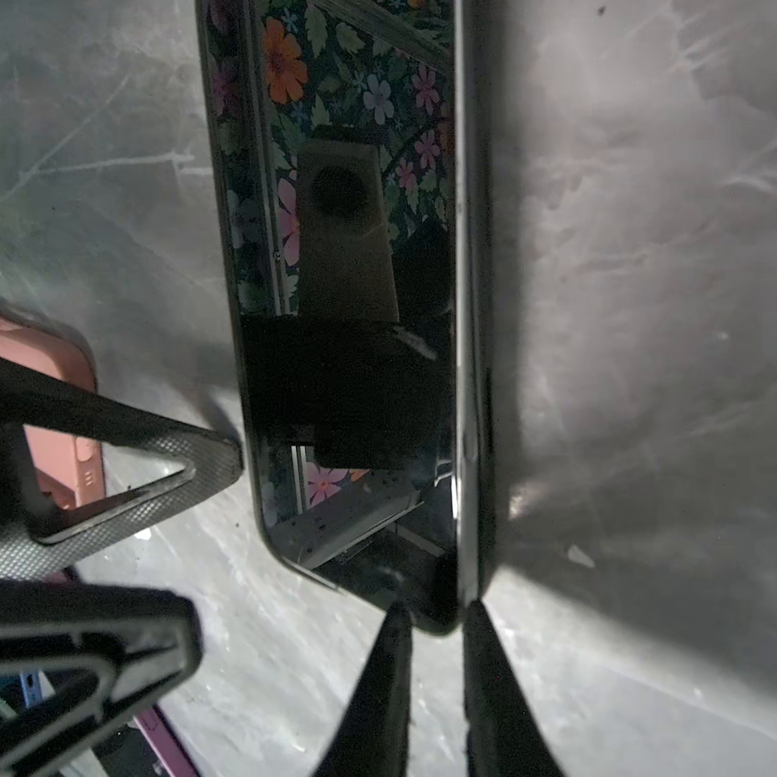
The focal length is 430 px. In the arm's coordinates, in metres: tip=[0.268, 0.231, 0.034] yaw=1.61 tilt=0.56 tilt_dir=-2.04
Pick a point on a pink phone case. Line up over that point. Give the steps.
Pink phone case: at (32, 346)
Spot straight below the gripper: (454, 581)
Error right in the picture ≈ -0.179 m
Error up in the picture ≈ 0.045 m
Picture right, in the arm's axes = (cos(yaw), sin(yaw)) = (cos(1.61), sin(1.61)) = (-0.039, 0.999)
Picture up, in the arm's axes = (-sin(yaw), cos(yaw)) = (-0.999, -0.039)
Move = error right × picture right + error up × picture up = -0.179 × (-0.039, 0.999) + 0.045 × (-0.999, -0.039) = (-0.038, -0.181) m
Target = tip + move = (0.268, 0.231) + (-0.038, -0.181) = (0.230, 0.050) m
Length of the move = √((-0.038)² + (-0.181)²) = 0.185 m
Lined up to begin with (within 0.02 m)? 0.185 ≥ 0.02, so no
